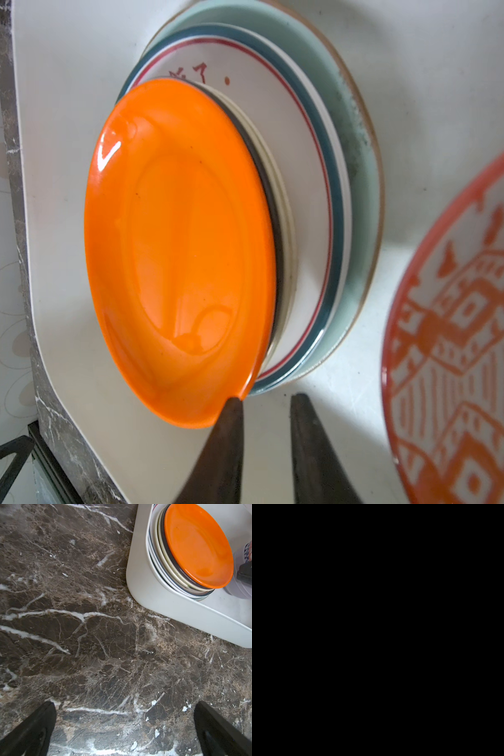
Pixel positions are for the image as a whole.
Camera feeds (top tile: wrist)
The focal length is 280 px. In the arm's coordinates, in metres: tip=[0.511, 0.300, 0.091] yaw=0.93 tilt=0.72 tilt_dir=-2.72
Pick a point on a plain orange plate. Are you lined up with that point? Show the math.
Plain orange plate: pixel (179, 253)
Spot straight below the gripper: (319, 359)
Gap right in the image ≈ -0.078 m
Gap up in the image ≈ 0.039 m
Image right, in the arm's axes = (cos(yaw), sin(yaw)) = (cos(0.93), sin(0.93)) = (0.598, 0.802)
Image up, in the arm's axes = (-sin(yaw), cos(yaw)) = (-0.802, 0.598)
Move = gap right * image right + gap up * image up = -0.078 * (0.598, 0.802) + 0.039 * (-0.802, 0.598) = (-0.078, -0.039) m
Goal = tip + move = (0.511, 0.300) + (-0.078, -0.039) = (0.433, 0.261) m
Distance to move = sqrt((-0.078)^2 + (-0.039)^2) = 0.087 m
Lined up (within 0.02 m)? 0.087 >= 0.02, so no
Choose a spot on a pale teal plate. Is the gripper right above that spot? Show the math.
Pale teal plate: pixel (357, 144)
Spot straight below the gripper: (319, 359)
Gap right in the image ≈ 0.012 m
Gap up in the image ≈ 0.085 m
Image right, in the arm's axes = (cos(yaw), sin(yaw)) = (cos(0.93), sin(0.93)) = (0.598, 0.802)
Image up, in the arm's axes = (-sin(yaw), cos(yaw)) = (-0.802, 0.598)
Move = gap right * image right + gap up * image up = 0.012 * (0.598, 0.802) + 0.085 * (-0.802, 0.598) = (-0.061, 0.060) m
Goal = tip + move = (0.511, 0.300) + (-0.061, 0.060) = (0.450, 0.360) m
Distance to move = sqrt((-0.061)^2 + 0.060^2) = 0.086 m
Lined up (within 0.02 m)? 0.086 >= 0.02, so no
